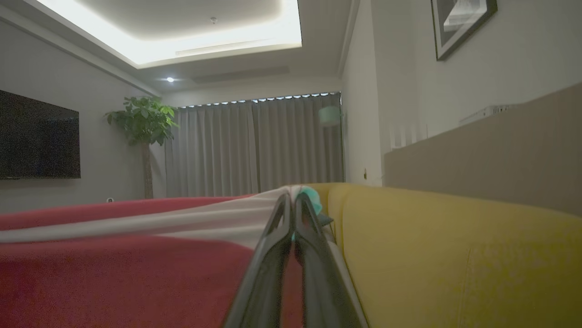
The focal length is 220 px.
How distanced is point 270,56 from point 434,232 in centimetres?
310.2

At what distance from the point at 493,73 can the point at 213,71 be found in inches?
126.64

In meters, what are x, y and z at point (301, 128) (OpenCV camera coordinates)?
(0.166, -0.857, 3.606)

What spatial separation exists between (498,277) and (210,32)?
319.9 cm

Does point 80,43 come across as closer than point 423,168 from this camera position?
No

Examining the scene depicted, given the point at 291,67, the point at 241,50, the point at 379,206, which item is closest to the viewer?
the point at 379,206

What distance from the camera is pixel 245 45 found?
2745 mm

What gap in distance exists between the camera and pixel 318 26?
2.378 meters

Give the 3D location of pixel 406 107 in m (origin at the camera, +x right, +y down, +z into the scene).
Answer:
(0.788, -0.513, 1.527)

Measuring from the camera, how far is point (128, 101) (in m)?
2.833

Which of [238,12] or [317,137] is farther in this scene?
[317,137]

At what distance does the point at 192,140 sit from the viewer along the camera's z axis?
12.385 ft

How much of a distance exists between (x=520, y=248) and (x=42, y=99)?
3263 millimetres

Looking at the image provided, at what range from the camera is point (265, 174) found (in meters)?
3.655

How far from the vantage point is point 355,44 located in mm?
2236

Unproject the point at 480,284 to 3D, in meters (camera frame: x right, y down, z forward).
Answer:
(0.235, 0.127, 0.269)

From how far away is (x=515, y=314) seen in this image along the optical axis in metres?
0.247

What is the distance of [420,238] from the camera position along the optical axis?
1.273 ft

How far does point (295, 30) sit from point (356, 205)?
7.712ft

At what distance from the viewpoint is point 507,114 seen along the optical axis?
52.3cm

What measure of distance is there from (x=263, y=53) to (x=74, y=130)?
2261 mm

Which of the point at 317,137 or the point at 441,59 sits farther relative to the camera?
the point at 317,137

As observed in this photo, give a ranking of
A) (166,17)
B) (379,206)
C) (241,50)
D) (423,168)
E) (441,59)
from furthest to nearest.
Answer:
(241,50) → (166,17) → (441,59) → (423,168) → (379,206)
